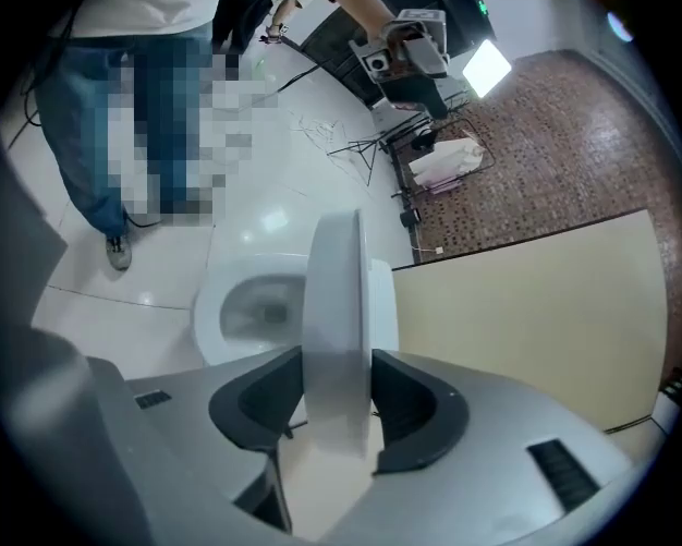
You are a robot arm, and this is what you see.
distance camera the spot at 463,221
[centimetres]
178.2 cm
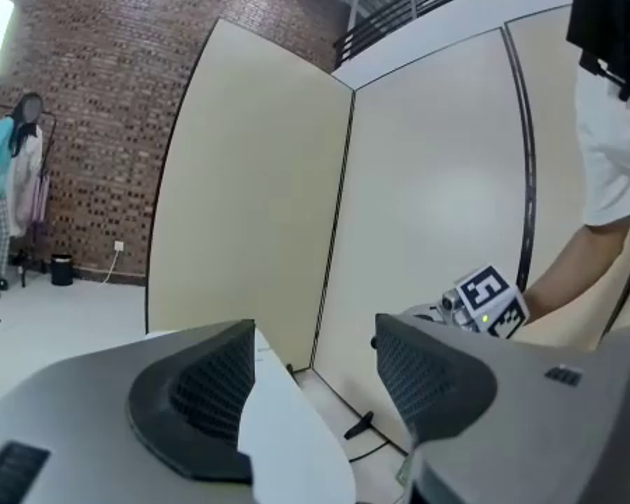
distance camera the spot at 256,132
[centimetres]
81.3 cm
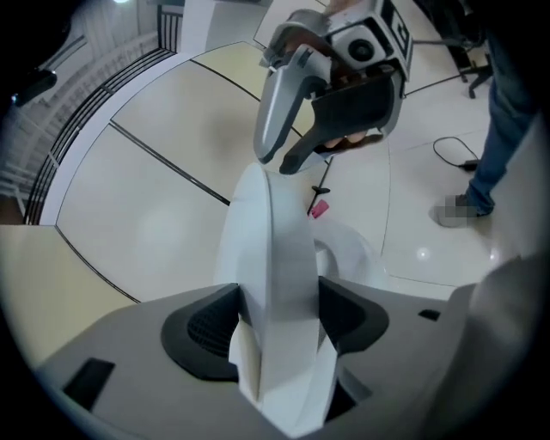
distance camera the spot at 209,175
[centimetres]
74.9 cm
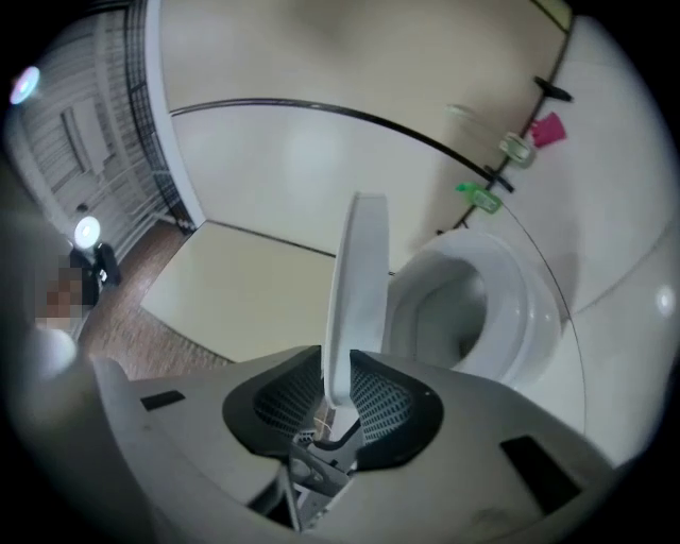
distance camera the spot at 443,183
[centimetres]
61.6 cm
